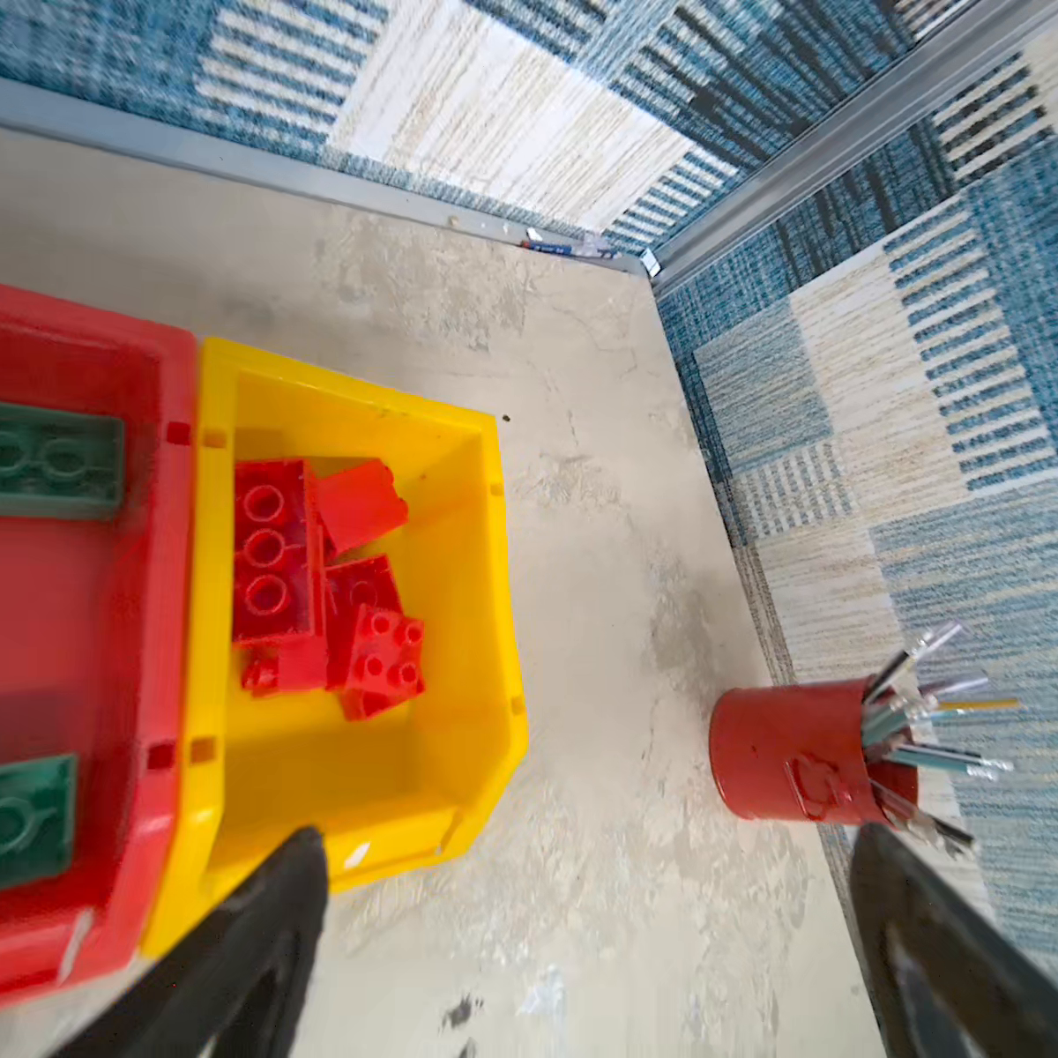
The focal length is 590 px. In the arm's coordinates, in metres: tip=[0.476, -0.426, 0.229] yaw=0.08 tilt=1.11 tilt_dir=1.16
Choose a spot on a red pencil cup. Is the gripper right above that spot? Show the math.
Red pencil cup: pixel (800, 750)
Spot straight below the gripper: (218, 832)
Offset right in the picture ~ 0.326 m
Offset up in the picture ~ 0.038 m
Picture right, in the arm's axes = (cos(yaw), sin(yaw)) = (cos(0.08), sin(0.08)) = (0.997, 0.080)
Picture up, in the arm's axes = (-sin(yaw), cos(yaw)) = (-0.080, 0.997)
Move = offset right * picture right + offset up * picture up = 0.326 * (0.997, 0.080) + 0.038 * (-0.080, 0.997) = (0.322, 0.064) m
Goal = tip + move = (0.476, -0.426) + (0.322, 0.064) = (0.798, -0.362) m
Length of the move = sqrt(0.322**2 + 0.064**2) = 0.328 m
Lined up (within 0.02 m)? 0.328 >= 0.02, so no
